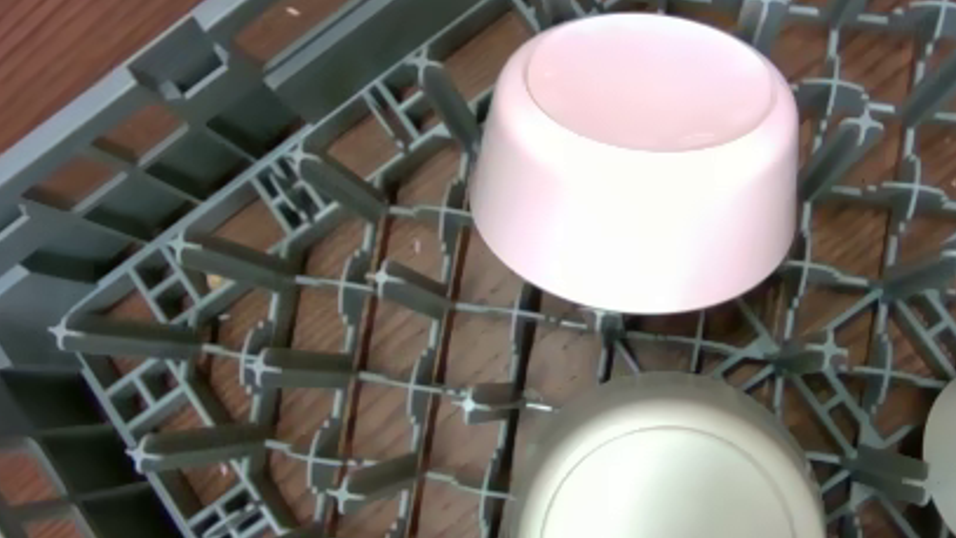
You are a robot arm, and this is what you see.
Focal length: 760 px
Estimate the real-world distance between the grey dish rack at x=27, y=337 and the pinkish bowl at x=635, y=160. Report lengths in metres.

~0.271 metres.

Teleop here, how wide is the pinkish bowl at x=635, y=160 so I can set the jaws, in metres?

~0.100 metres.

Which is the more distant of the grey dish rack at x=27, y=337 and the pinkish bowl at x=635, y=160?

The grey dish rack.

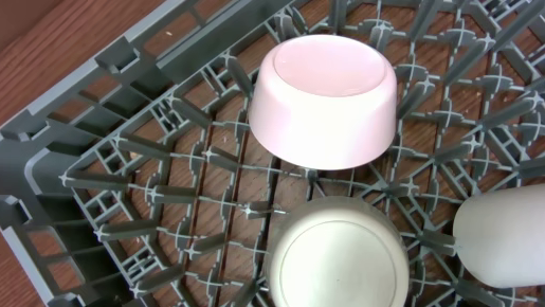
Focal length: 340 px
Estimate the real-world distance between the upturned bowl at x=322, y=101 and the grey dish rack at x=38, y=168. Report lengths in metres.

~0.266 metres.

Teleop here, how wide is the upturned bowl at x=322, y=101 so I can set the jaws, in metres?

~0.101 metres.

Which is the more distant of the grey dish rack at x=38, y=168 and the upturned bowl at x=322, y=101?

The grey dish rack.

